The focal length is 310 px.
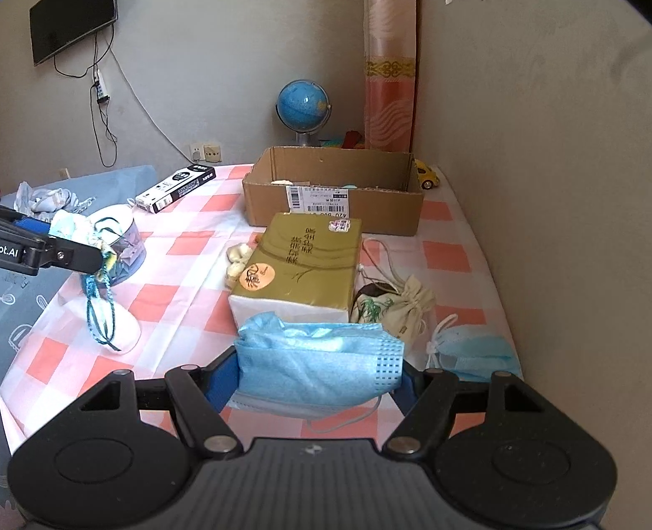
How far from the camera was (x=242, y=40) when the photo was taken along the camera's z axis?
1042mm

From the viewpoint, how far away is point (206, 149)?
1384 mm

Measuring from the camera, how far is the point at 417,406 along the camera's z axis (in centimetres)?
7.1

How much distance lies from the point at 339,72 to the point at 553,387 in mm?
1305

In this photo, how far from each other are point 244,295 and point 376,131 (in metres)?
0.805

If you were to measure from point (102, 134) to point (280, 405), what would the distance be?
1.867m

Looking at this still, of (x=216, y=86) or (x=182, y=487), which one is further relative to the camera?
(x=216, y=86)

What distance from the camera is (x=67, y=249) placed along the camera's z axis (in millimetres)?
136

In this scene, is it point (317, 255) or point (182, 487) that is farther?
point (317, 255)

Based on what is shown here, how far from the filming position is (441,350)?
0.224 metres

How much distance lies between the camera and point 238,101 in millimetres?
1226

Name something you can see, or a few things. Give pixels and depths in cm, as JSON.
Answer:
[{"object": "checked tablecloth", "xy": [189, 295], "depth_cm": 31.8}, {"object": "folded blue face mask", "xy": [320, 359], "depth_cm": 11.5}]

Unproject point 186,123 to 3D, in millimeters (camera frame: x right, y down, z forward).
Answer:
(-665, -697, 1293)

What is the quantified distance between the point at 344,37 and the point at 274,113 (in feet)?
1.515

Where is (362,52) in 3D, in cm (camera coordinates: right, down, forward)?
(15.7, -87.2, 105.9)

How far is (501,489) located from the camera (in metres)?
0.037

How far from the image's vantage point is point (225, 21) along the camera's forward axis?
97.9 cm

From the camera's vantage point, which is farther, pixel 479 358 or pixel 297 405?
pixel 479 358
